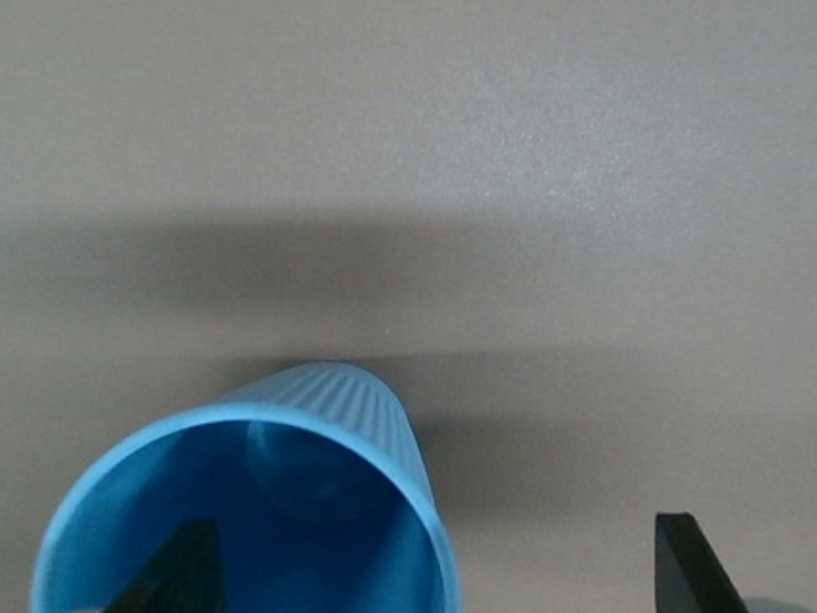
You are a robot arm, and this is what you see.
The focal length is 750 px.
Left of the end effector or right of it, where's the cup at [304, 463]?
Left.
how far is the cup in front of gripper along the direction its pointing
0.077 m.
